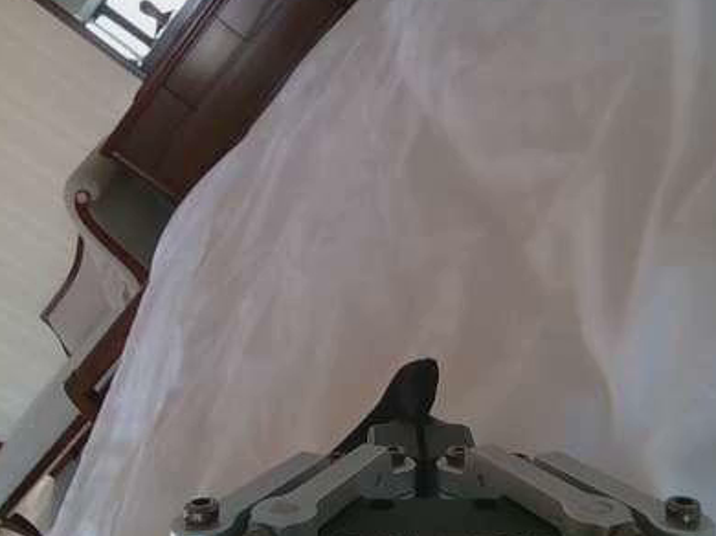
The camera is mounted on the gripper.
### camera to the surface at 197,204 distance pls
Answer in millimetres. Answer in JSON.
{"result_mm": 1388}

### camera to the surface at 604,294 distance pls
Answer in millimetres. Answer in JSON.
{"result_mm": 297}

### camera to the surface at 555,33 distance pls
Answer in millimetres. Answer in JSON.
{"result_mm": 491}

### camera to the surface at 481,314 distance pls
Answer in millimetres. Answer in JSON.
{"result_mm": 371}

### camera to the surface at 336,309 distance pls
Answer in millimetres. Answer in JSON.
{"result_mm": 510}

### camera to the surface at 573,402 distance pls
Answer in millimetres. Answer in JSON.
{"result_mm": 277}

